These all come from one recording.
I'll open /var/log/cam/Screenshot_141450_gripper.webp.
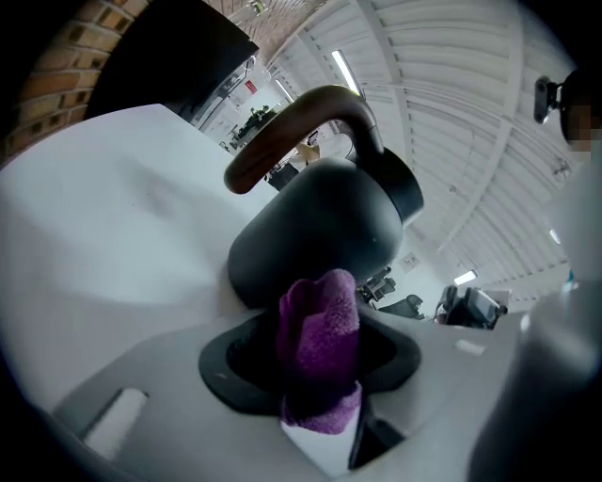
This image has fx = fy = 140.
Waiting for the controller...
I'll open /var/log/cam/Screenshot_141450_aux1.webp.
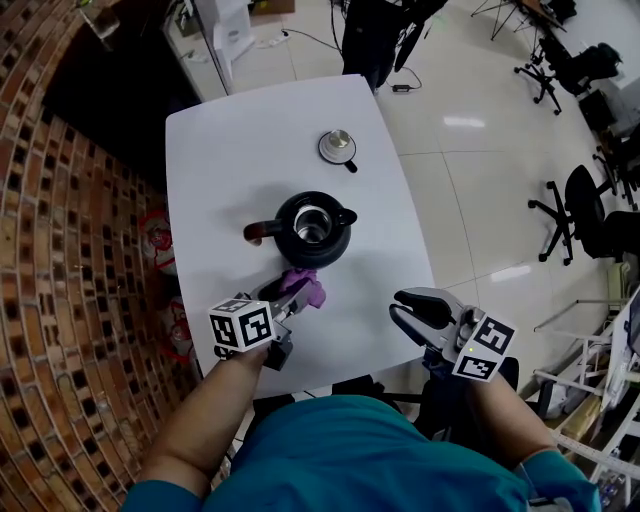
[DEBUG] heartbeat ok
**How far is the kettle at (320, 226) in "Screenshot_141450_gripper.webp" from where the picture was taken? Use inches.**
3.9 inches

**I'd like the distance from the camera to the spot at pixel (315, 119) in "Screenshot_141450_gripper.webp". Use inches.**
2.8 inches

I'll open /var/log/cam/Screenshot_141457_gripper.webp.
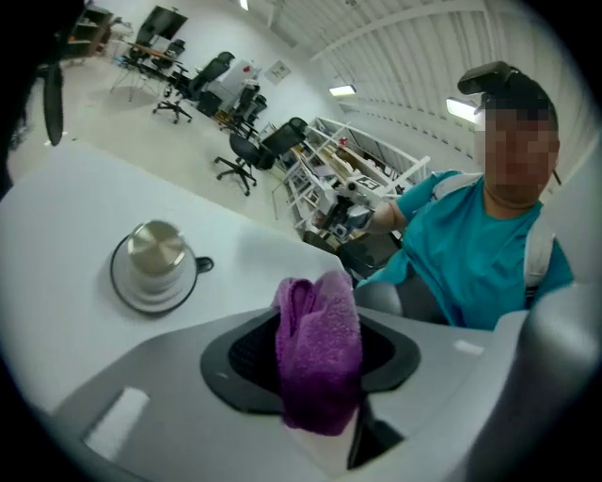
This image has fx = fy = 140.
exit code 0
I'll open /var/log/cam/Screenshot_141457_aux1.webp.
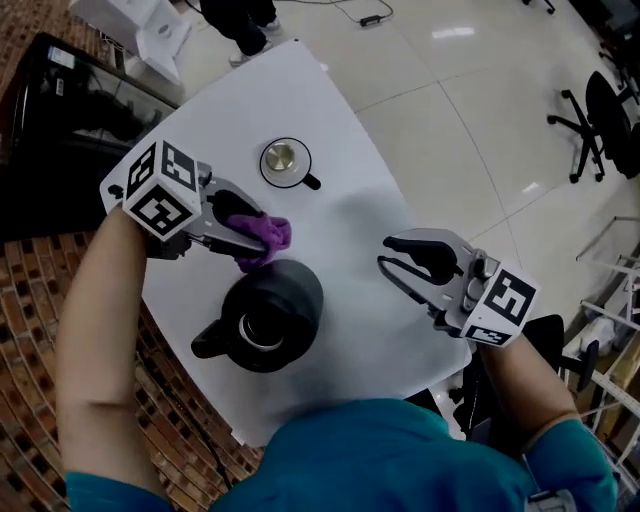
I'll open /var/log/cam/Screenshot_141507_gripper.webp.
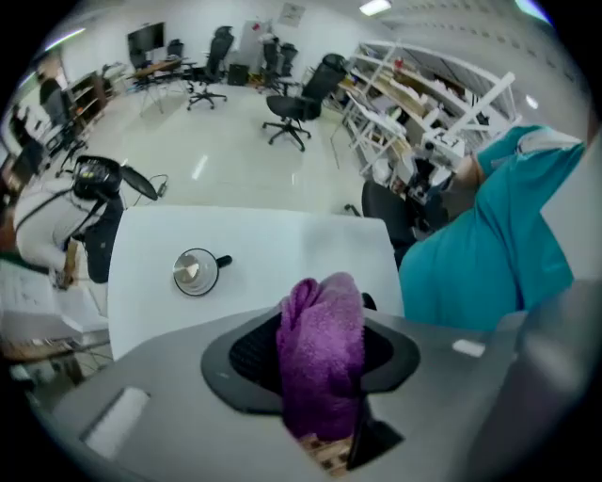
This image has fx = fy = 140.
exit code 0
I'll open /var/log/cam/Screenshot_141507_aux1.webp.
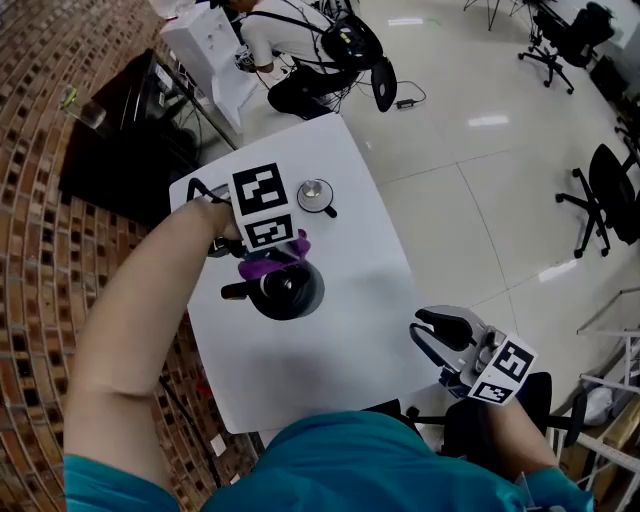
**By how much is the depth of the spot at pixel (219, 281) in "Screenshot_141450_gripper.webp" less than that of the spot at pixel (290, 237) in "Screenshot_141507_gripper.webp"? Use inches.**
7.9 inches

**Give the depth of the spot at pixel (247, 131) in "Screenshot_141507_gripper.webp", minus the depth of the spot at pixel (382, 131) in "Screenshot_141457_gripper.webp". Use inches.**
-49.9 inches

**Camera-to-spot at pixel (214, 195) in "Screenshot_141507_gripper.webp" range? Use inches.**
42.1 inches

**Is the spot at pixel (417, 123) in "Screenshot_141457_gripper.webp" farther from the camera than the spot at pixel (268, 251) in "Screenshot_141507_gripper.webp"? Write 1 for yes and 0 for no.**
1

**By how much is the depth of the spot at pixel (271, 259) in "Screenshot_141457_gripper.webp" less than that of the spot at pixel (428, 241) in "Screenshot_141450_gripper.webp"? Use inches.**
131.9 inches

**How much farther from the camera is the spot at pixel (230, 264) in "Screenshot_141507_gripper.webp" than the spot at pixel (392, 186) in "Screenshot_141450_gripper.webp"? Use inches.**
6.8 inches

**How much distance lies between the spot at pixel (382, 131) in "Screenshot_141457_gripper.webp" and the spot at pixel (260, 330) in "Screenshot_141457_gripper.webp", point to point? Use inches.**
164.6 inches

